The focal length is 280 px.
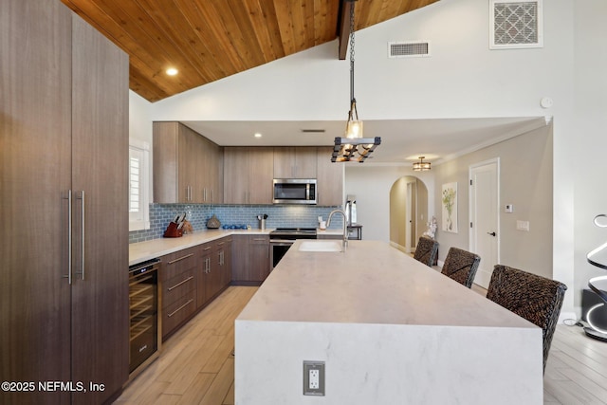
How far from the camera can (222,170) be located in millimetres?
4895

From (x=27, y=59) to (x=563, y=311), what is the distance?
5090 mm

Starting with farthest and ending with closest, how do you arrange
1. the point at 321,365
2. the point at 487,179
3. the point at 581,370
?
1. the point at 487,179
2. the point at 581,370
3. the point at 321,365

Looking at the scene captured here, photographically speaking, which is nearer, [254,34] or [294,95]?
[254,34]

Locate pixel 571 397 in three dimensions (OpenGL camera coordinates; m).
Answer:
(1.90, -1.38, -2.00)

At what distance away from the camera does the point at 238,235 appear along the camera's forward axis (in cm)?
455

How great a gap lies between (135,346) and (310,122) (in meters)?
2.86

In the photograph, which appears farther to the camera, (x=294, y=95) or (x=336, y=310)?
(x=294, y=95)

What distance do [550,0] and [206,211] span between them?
5488 millimetres

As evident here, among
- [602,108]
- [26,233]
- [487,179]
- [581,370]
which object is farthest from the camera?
[487,179]

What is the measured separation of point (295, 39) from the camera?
10.4 ft

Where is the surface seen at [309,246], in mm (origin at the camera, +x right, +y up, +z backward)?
(64, -456, -2959)

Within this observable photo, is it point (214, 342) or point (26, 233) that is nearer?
point (26, 233)

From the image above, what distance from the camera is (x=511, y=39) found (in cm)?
330

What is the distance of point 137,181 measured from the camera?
3.30m

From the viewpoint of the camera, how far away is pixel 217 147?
480cm

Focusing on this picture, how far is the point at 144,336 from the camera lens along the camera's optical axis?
7.57ft

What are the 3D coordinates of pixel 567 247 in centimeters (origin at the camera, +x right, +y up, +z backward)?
(306, -52, -328)

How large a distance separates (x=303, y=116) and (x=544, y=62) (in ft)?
9.36

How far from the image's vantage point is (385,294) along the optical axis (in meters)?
1.33

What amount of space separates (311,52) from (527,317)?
3306 mm

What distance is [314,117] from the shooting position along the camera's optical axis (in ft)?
11.2

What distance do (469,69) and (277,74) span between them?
2272 millimetres
